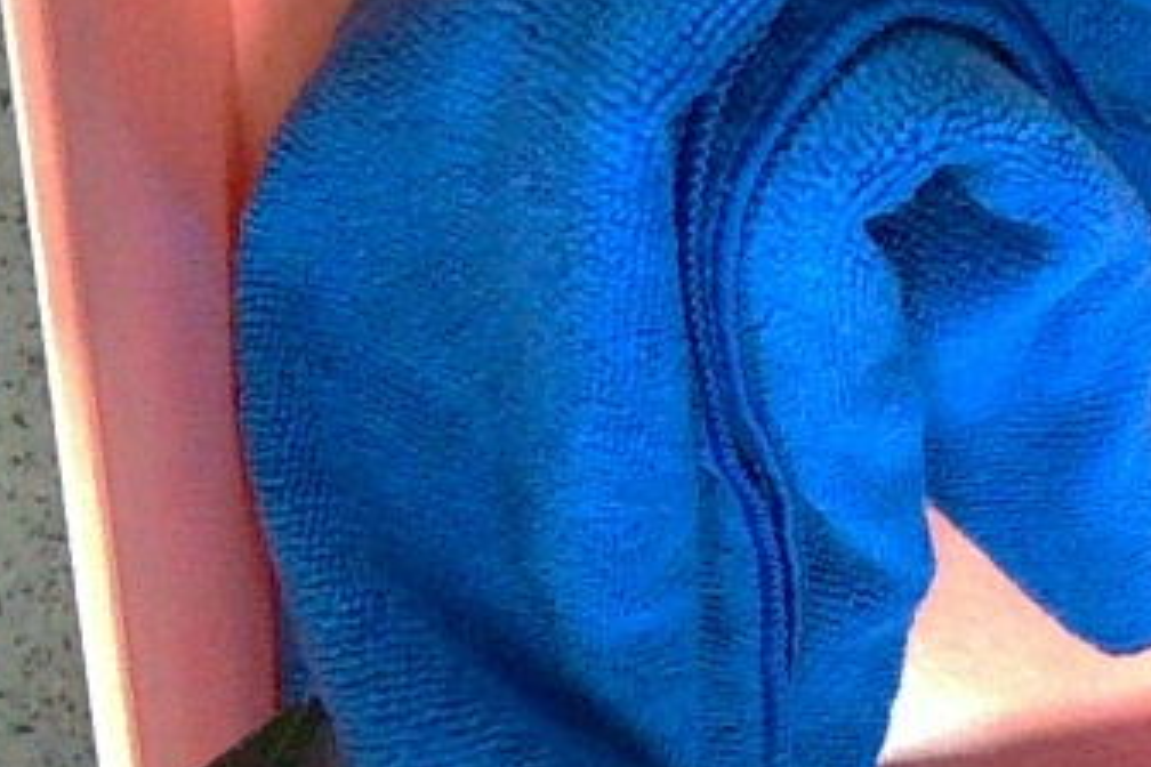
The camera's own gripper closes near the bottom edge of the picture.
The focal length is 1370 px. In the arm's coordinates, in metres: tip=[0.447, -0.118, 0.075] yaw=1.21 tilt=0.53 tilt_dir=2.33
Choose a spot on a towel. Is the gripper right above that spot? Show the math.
Towel: pixel (779, 320)
Spot straight below the gripper: (640, 543)
Error right in the picture ≈ 0.019 m
Error up in the picture ≈ 0.035 m
Picture right, in the arm's axes = (cos(yaw), sin(yaw)) = (cos(1.21), sin(1.21)) = (0.353, 0.936)
Picture up, in the arm's axes = (-sin(yaw), cos(yaw)) = (-0.936, 0.353)
Move = error right * picture right + error up * picture up = 0.019 * (0.353, 0.936) + 0.035 * (-0.936, 0.353) = (-0.026, 0.030) m
New position = tip + move = (0.447, -0.118) + (-0.026, 0.030) = (0.421, -0.088) m
Length of the move = sqrt((-0.026)^2 + 0.030^2) = 0.040 m
Lined up (within 0.02 m)? 0.040 >= 0.02, so no
